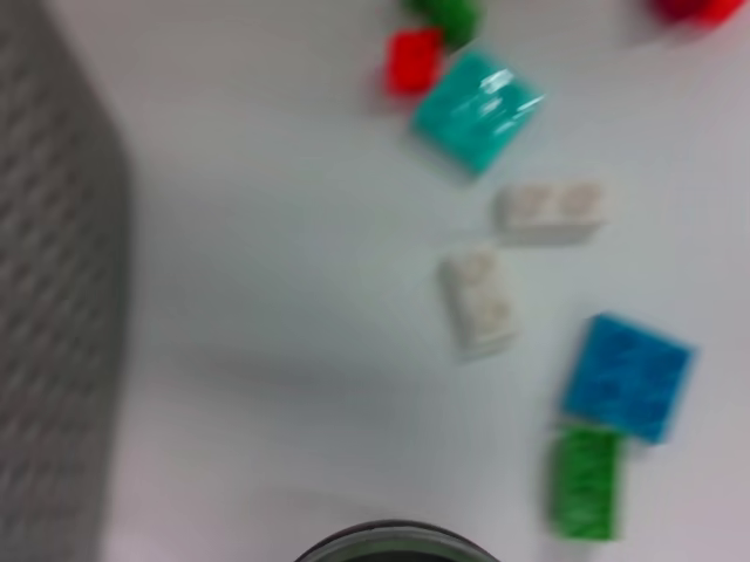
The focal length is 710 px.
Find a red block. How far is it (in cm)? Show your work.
Pixel: (413, 69)
Endpoints: (412, 93), (415, 30)
Span in pixels = sqrt((415 - 412)^2 + (93 - 30)^2) = 63 px
Real span ≈ 2.1 cm
Distance = focal length * real span / span in pixels = 710 * 2.1 / 63 = 23.7 cm
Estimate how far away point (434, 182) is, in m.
0.25
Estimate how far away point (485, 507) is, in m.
0.22
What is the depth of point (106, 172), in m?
0.20
